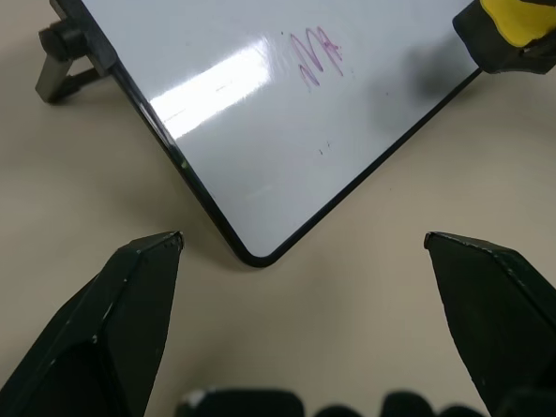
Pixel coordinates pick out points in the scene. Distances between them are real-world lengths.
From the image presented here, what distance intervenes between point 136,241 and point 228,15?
0.109 metres

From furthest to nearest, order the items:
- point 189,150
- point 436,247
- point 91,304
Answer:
point 189,150, point 436,247, point 91,304

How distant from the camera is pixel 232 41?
6.01 inches

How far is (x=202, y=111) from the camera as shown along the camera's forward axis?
0.472 feet

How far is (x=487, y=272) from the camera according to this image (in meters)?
0.076

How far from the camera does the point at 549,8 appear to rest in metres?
0.188

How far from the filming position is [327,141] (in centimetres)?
17.5

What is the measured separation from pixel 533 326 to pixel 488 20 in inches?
6.53

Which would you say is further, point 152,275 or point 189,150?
point 189,150

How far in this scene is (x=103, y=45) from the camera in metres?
0.126

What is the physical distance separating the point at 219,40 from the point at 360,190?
10.2cm

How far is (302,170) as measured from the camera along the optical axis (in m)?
0.166

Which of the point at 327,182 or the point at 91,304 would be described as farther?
the point at 327,182

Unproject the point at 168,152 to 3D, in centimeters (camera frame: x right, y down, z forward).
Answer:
(-4.1, -2.1, 13.7)

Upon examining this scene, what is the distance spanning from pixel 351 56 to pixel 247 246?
0.361 ft

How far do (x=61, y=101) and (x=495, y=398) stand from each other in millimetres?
186

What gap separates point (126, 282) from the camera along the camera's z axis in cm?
6.6

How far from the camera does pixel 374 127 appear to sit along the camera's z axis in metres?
0.191

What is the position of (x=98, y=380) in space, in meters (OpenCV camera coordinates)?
(-0.029, 0.028, 0.060)

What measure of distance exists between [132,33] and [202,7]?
3.1 cm

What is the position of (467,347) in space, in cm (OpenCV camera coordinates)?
(4.2, 3.1, 8.2)

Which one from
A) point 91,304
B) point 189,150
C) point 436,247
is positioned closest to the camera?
point 91,304

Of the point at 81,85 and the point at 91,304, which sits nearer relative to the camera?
the point at 91,304
